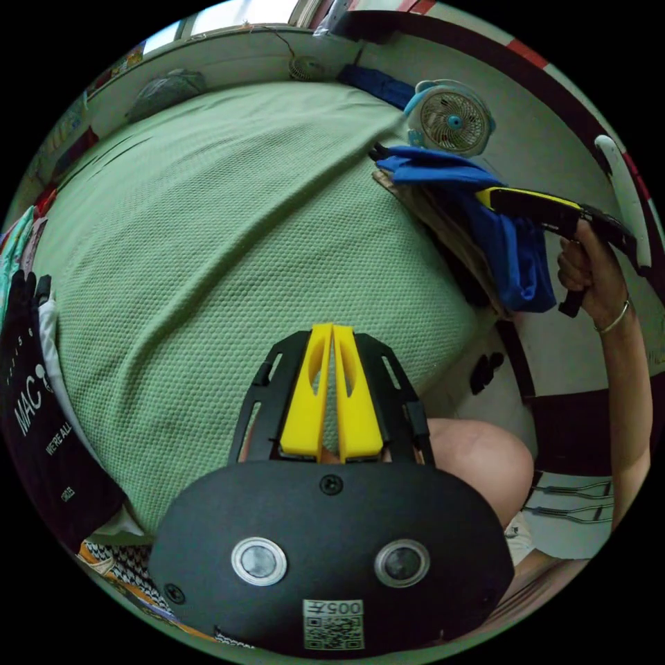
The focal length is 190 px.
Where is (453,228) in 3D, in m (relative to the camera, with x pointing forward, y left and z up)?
(0.276, -0.210, 0.194)

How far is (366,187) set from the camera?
11.86 inches

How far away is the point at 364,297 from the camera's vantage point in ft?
0.860

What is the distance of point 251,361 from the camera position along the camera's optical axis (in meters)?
0.208

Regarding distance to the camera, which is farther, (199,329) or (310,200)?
(310,200)

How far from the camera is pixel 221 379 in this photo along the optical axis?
19.7 centimetres

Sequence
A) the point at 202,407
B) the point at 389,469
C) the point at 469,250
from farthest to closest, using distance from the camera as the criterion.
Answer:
the point at 469,250 > the point at 202,407 > the point at 389,469

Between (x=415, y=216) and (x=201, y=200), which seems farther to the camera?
(x=415, y=216)

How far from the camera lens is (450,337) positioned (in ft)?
0.948

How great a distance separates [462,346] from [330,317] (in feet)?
0.810

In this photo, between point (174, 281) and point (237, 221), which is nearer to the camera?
point (174, 281)

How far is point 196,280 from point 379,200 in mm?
327

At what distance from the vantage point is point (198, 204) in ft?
0.733

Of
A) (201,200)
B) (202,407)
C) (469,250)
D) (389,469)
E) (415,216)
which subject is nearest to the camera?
(389,469)

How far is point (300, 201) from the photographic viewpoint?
265 mm

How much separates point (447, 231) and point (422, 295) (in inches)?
5.43

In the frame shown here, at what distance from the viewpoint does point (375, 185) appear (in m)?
0.306

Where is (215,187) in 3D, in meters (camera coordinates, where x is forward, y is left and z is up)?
(0.235, 0.207, 0.259)

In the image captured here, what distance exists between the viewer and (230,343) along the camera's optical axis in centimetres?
20.7

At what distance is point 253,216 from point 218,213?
6.4cm

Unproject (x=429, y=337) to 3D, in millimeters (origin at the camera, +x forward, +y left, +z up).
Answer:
(273, -141, 1)

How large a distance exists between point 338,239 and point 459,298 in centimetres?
23.2

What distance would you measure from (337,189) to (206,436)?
42.9 cm
